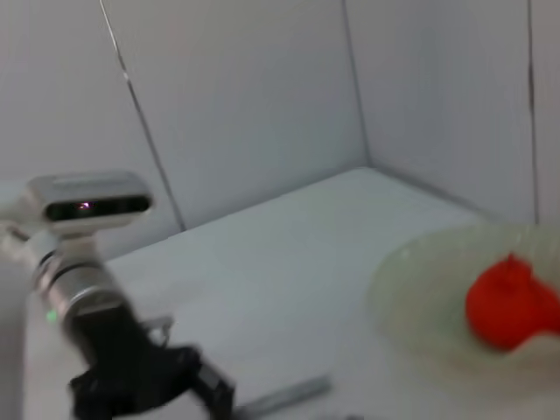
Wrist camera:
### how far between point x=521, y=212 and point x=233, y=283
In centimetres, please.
36.6 cm

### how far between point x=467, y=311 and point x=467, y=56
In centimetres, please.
30.8 cm

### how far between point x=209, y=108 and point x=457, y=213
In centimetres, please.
40.7 cm

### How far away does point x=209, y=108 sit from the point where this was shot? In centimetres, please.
83.8 cm

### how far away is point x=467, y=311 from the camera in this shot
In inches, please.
19.0 in

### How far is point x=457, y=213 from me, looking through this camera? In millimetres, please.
739 mm

